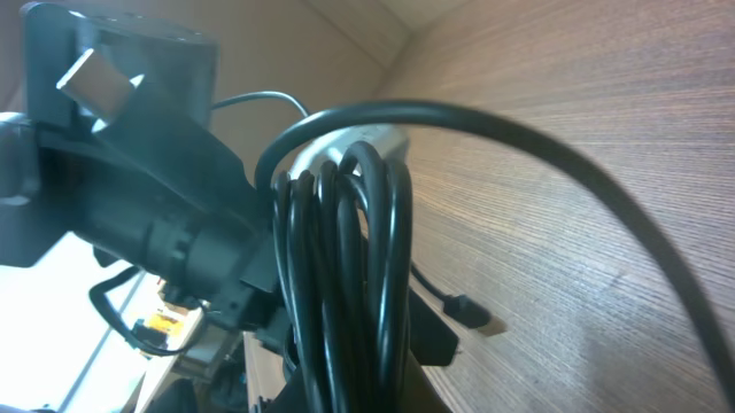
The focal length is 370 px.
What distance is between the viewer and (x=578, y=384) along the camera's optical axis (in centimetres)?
22.1

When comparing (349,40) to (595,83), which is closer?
(595,83)

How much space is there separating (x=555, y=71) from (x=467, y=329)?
281 millimetres

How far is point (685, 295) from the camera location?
20.1 centimetres

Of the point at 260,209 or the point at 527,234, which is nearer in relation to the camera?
the point at 260,209

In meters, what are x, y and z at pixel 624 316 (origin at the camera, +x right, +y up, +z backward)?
(0.155, -0.066, -0.220)

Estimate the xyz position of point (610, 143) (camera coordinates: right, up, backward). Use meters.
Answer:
(0.193, 0.048, -0.288)

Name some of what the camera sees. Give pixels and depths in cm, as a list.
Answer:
- small plug (465, 310): 30.2 cm

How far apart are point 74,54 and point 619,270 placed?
0.313 meters

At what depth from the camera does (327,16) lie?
84.4 centimetres

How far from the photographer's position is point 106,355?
2678mm

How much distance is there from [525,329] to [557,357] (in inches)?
1.24

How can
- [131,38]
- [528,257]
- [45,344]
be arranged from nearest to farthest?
[131,38], [528,257], [45,344]

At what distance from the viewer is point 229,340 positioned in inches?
90.27

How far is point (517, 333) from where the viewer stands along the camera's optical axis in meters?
0.272

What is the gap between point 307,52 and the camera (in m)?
0.848

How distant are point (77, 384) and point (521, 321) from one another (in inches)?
137.88

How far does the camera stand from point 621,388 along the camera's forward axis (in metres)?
0.203
